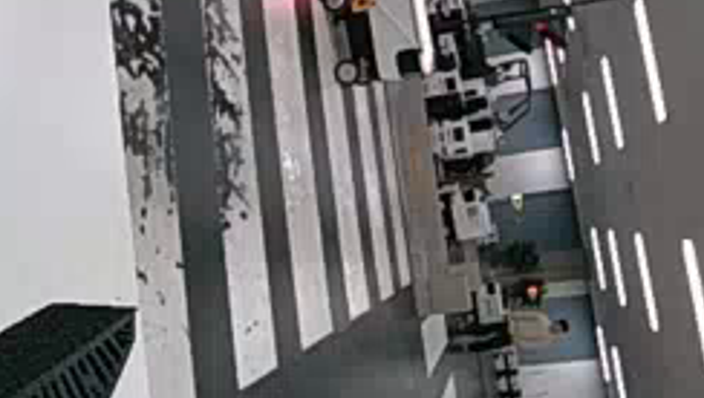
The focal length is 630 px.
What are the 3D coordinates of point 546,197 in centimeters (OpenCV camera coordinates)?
(461.7, -5.1, 1484.0)

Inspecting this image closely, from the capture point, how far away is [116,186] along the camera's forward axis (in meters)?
0.606

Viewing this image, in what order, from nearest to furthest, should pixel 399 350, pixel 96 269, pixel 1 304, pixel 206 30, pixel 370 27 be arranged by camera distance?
pixel 1 304 < pixel 96 269 < pixel 206 30 < pixel 370 27 < pixel 399 350

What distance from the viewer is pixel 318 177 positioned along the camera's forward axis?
3848 millimetres

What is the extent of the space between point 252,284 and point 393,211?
11.429 ft

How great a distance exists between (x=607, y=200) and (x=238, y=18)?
858.2 centimetres

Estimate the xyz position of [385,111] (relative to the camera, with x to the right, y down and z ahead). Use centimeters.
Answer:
(34.2, -91.4, 641.0)

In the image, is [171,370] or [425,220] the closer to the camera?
[171,370]

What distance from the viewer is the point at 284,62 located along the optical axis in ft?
11.542

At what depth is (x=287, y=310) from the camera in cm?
307.2

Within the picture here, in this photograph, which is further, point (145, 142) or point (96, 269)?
point (145, 142)

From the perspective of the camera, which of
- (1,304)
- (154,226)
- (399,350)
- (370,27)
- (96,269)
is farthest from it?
(399,350)

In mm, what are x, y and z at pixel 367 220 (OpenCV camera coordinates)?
(125, 161, 4947)

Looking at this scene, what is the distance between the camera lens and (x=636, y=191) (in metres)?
7.873

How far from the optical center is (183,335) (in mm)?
2133

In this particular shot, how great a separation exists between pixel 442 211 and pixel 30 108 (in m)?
8.936

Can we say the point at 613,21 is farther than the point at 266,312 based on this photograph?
Yes

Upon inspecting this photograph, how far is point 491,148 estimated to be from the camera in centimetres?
1002.3

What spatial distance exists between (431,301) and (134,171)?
5.035 meters

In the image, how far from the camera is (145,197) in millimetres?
2010

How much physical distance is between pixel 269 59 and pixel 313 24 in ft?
3.468

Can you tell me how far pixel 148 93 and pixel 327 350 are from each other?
1981 mm

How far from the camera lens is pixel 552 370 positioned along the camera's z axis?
1448.2cm
